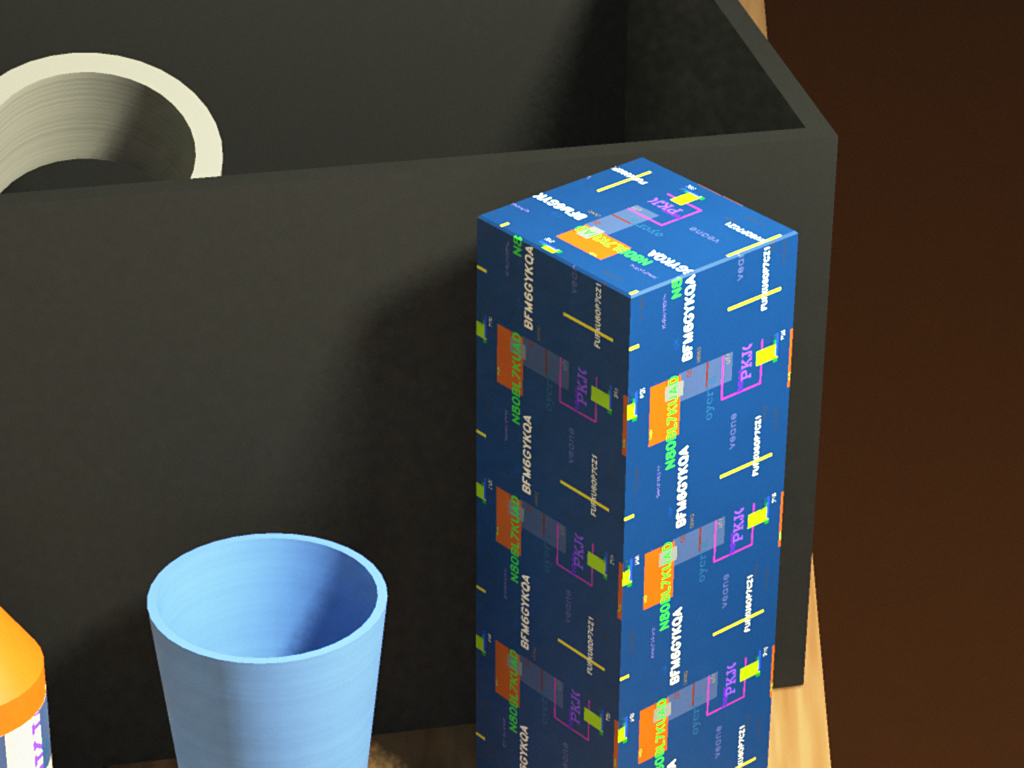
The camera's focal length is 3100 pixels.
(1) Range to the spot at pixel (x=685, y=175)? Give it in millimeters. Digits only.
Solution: 1025
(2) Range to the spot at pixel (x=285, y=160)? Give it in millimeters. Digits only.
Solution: 1270
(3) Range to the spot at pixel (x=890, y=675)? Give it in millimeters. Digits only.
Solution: 2814
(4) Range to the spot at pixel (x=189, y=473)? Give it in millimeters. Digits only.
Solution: 1040
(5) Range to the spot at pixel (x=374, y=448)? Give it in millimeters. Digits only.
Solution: 1050
